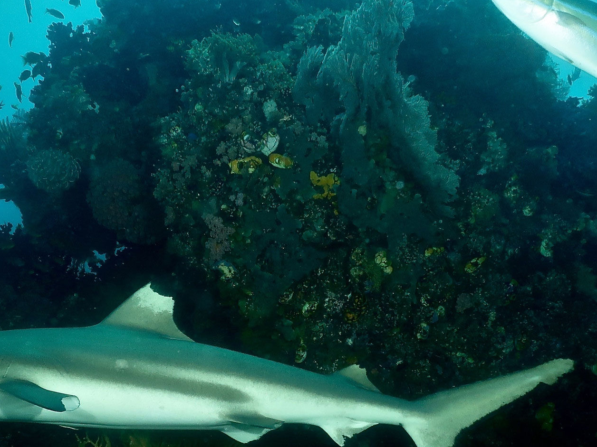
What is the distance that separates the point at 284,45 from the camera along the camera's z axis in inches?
308

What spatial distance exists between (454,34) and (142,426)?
333 inches

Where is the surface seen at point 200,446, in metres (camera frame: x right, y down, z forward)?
(-1.15, 2.59, 4.62)

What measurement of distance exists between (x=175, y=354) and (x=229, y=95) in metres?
3.96

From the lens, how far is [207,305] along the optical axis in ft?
16.8

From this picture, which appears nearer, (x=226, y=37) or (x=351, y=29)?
(x=351, y=29)

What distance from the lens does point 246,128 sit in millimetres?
5338

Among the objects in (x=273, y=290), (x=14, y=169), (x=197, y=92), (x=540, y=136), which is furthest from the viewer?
(x=14, y=169)

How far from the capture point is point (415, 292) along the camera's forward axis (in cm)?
481

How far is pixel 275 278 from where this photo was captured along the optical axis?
15.5 ft

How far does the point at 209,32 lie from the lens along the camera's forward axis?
9.82 meters

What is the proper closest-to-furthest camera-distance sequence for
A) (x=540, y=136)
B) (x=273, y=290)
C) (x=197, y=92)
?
1. (x=273, y=290)
2. (x=197, y=92)
3. (x=540, y=136)

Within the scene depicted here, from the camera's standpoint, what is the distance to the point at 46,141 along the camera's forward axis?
317 inches

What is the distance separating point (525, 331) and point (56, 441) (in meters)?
6.27

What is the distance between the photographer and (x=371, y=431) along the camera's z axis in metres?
4.77

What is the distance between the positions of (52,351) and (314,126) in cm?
396

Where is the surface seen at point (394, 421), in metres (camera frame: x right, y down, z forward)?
(0.71, 1.47, 3.00)

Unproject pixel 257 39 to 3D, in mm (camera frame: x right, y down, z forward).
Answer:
(-796, -3560, 7465)

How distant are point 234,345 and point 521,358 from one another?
357cm

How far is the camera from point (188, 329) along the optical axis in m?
5.39

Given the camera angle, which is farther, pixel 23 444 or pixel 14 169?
pixel 14 169

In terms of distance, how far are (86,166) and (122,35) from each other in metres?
4.50

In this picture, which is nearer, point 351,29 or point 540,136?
point 351,29
